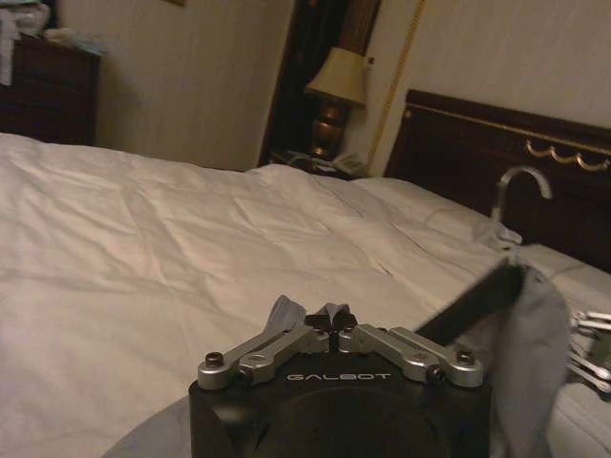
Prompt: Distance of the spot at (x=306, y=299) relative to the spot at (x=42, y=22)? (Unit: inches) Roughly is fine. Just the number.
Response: 106

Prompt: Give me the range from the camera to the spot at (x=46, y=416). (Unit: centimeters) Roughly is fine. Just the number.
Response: 42

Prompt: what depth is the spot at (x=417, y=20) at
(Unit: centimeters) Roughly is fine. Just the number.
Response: 236

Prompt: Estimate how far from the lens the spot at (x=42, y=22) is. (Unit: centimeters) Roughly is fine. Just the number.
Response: 234

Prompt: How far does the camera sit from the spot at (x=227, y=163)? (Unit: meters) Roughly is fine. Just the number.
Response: 3.86

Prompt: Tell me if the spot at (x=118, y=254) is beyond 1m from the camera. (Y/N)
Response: N

